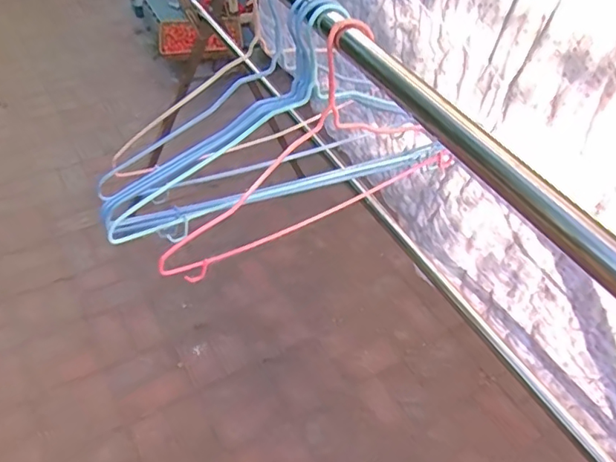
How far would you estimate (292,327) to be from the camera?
1.663m

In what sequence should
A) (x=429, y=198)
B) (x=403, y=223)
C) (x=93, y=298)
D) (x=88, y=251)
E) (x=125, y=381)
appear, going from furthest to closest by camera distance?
(x=88, y=251) > (x=93, y=298) > (x=125, y=381) > (x=403, y=223) > (x=429, y=198)

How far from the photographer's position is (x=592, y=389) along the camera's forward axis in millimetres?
890

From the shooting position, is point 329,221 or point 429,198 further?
point 329,221

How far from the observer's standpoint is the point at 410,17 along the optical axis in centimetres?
99.5

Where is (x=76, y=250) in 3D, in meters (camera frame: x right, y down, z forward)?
(-0.801, 0.068, 1.843)

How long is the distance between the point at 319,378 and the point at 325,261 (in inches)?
18.41

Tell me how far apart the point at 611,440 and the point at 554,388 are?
11.7 centimetres

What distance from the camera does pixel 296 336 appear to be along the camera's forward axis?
1.632m

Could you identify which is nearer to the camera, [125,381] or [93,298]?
[125,381]

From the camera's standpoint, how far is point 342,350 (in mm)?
1600

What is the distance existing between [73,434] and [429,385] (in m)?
0.965

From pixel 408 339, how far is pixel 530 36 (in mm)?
1060

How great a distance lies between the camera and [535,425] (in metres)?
1.449

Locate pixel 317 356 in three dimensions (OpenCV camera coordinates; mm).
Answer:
(29, 370, 1578)

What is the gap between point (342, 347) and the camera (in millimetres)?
1608

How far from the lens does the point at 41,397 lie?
1.424m

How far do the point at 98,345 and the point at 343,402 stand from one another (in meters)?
0.723

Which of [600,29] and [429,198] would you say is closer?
[600,29]

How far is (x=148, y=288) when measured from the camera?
1.711 m

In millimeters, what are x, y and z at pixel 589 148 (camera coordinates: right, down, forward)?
(399, -117, 756)

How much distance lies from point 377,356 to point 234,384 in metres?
0.430

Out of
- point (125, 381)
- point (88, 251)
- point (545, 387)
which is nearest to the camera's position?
point (545, 387)
